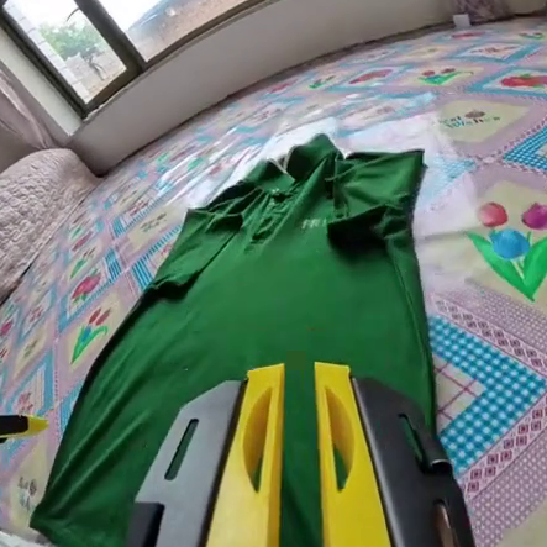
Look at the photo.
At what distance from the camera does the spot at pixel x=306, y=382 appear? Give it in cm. 30.4 cm
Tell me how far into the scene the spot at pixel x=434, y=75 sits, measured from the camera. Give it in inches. 30.5 in
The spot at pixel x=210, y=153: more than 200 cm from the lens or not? no
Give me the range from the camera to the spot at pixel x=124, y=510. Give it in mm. 306 mm
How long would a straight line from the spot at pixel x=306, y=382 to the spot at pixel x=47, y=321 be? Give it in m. 0.888 m
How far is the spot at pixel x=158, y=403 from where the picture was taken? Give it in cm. 39.5 cm
